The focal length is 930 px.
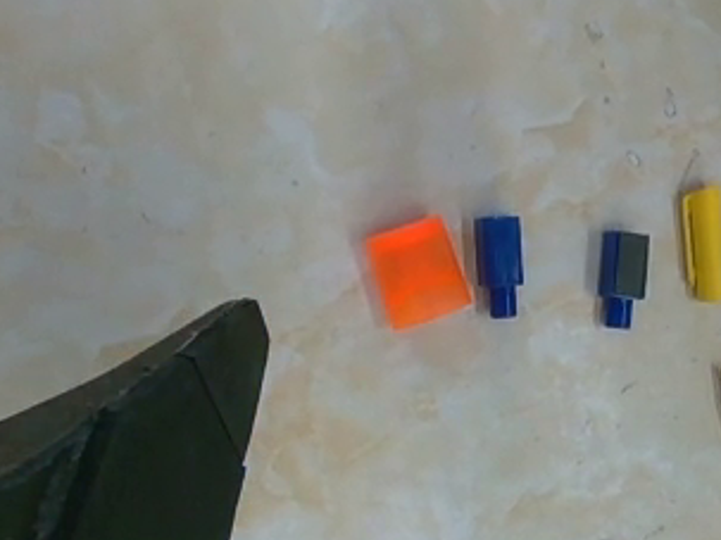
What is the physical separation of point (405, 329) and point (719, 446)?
12.3 centimetres

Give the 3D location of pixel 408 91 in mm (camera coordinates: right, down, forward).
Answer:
(16, -59, 306)

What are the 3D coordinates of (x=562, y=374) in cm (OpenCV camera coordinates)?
(6.9, 3.6, 31.3)

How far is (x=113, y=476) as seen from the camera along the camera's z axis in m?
0.105

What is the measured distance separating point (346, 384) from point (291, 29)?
0.114 meters

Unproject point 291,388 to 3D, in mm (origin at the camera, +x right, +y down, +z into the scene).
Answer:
(-20, 36, 299)

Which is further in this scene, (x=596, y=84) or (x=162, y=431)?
(x=596, y=84)

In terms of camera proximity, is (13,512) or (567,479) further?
(567,479)

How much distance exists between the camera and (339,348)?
0.302 meters

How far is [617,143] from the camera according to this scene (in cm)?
31.8

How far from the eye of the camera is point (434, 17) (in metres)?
0.308

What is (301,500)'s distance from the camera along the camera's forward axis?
0.299 meters

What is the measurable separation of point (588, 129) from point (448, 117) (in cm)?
5.1

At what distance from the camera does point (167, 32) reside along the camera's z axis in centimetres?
29.5

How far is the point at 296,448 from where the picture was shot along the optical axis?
0.299 m

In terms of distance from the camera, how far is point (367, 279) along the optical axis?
0.995ft

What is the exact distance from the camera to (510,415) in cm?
31.0

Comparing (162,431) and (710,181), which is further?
(710,181)

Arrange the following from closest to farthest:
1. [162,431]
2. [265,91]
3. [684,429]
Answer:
[162,431]
[265,91]
[684,429]

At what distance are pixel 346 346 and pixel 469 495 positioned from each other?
6.4cm

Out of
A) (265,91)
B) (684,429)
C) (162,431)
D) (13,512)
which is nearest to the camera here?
(13,512)

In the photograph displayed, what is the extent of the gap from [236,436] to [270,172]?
16.5 centimetres

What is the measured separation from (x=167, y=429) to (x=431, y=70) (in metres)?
0.212
